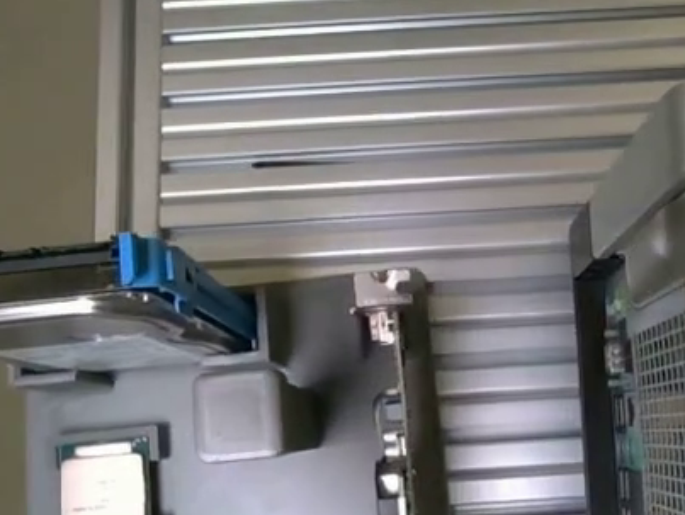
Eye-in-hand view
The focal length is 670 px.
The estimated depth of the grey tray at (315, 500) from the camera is 13 in.
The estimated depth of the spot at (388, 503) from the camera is 10 in.
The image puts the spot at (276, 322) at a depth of 14 in.
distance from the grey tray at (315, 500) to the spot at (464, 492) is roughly 3 in
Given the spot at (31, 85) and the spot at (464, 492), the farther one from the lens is the spot at (31, 85).
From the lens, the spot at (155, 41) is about 17 in away.
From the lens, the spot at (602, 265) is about 12 in away.
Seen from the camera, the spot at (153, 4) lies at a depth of 17 in.
